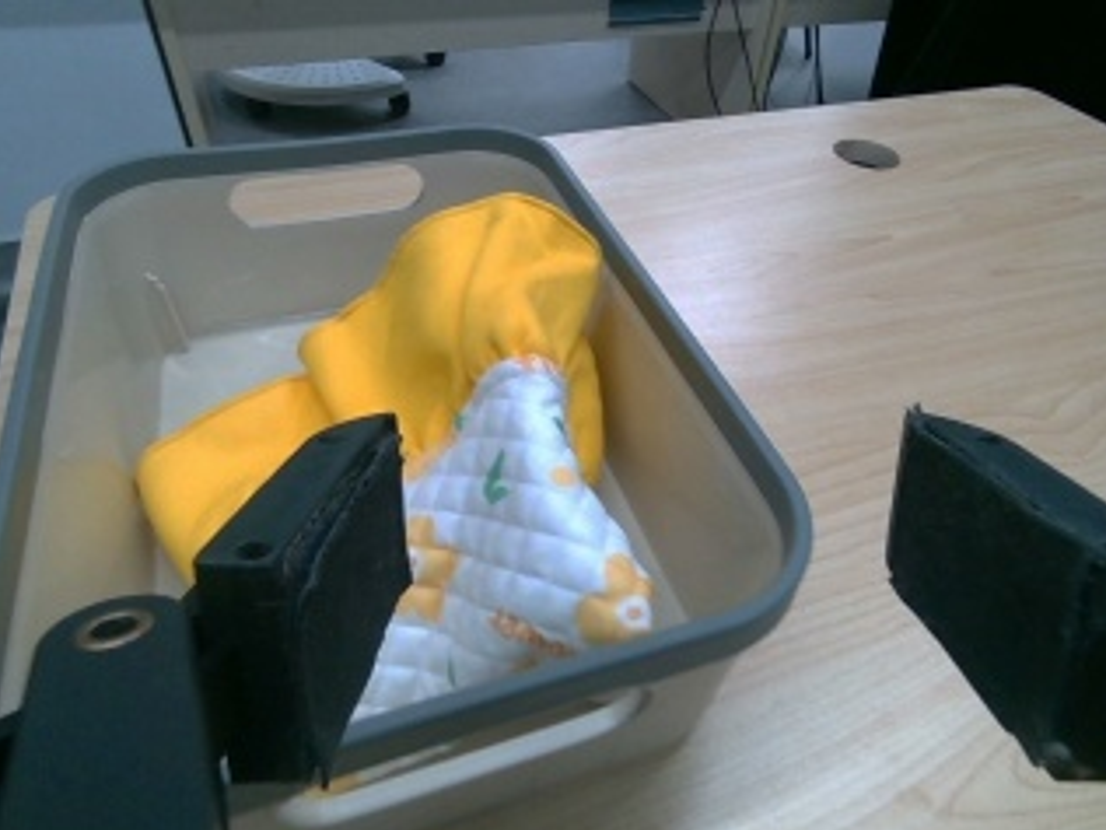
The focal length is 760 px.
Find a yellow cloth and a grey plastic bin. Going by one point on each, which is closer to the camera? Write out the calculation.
Yellow cloth: pixel (481, 299), depth ≈ 23.6 cm
Grey plastic bin: pixel (211, 246), depth ≈ 33.5 cm
Depths: 23.6 < 33.5
Closer to the camera: yellow cloth
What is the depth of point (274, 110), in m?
1.827
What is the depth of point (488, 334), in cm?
23.0
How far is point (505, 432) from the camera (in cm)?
21.6
